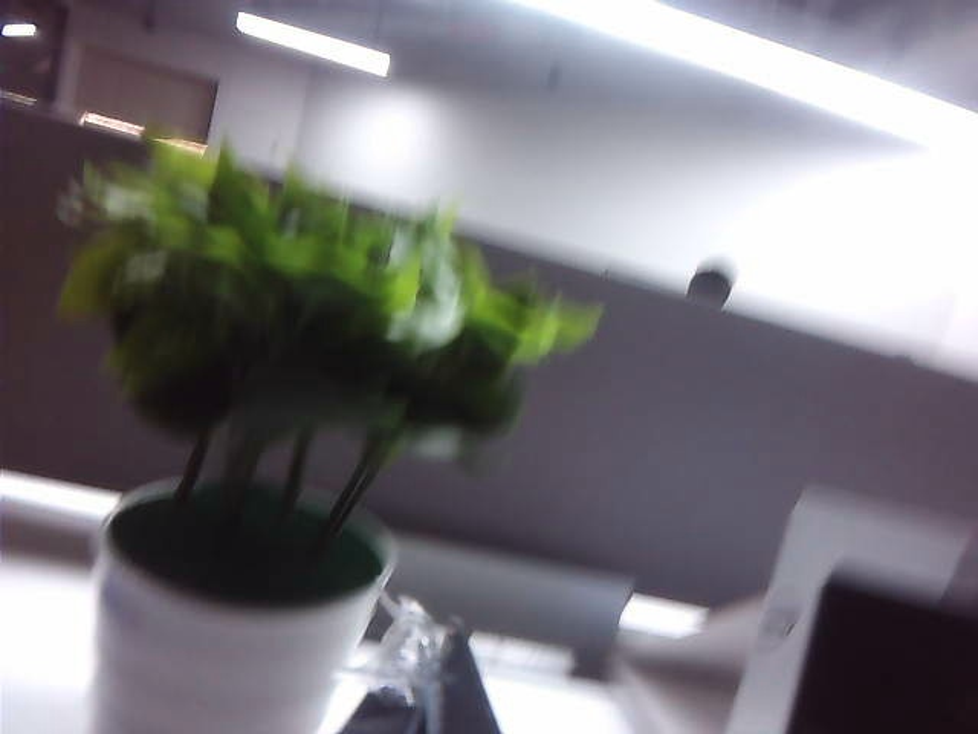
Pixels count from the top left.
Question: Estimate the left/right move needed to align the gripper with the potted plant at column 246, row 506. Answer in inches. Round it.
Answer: 6 inches left

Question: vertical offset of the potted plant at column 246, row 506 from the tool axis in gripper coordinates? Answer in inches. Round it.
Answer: 8 inches down

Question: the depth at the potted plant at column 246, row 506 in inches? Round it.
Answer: 17 inches

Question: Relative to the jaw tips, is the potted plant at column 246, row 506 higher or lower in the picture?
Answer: higher

